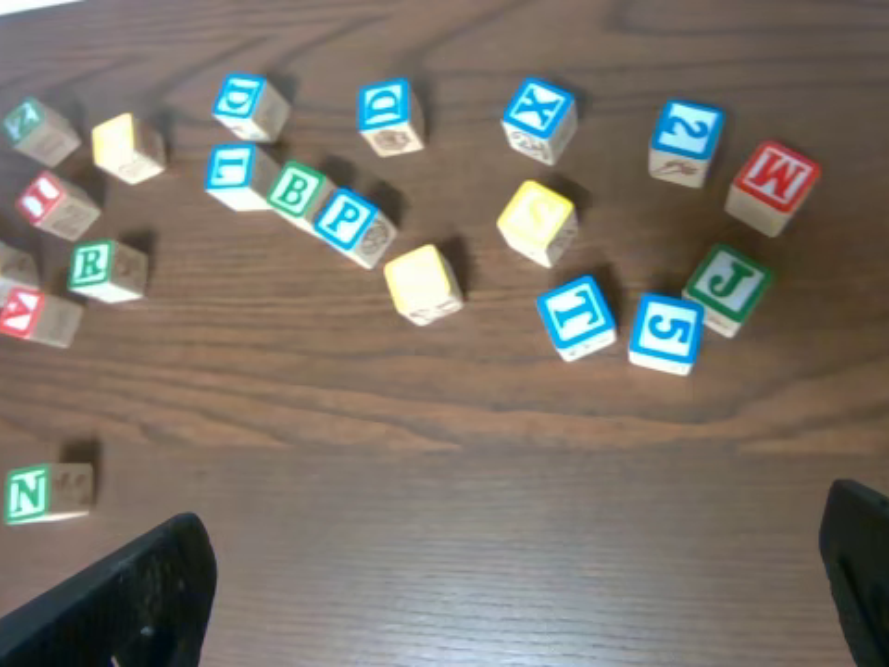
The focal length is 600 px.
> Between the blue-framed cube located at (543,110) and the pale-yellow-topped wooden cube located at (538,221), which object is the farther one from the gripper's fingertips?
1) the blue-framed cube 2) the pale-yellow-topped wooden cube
1) the blue-framed cube
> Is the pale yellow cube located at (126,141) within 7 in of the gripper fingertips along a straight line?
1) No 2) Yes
1) No
